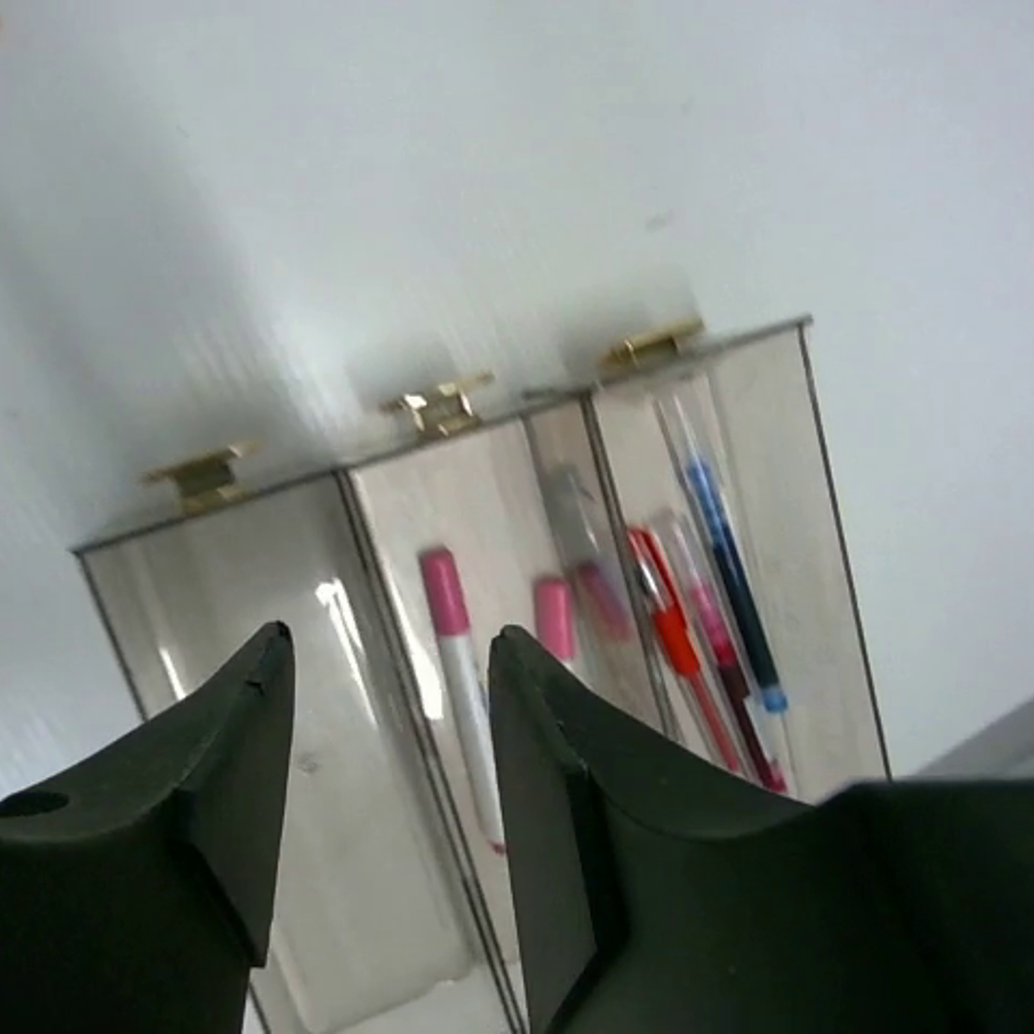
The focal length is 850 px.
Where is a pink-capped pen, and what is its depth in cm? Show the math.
Position in the image: (462, 690)
Edges: (434, 548), (502, 853)
Size in pixels = sqrt((502 - 434)**2 + (853 - 548)**2) = 312 px
Real size ~ 12.8 cm
Depth = focal length * real size / size in pixels = 850 * 12.8 / 312 = 34.9 cm
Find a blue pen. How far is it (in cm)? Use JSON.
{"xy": [733, 584], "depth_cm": 34.4}
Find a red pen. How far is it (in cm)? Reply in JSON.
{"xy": [664, 625], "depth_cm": 34.1}
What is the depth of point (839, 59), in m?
0.33
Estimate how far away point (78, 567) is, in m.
0.30
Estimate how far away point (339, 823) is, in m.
0.33
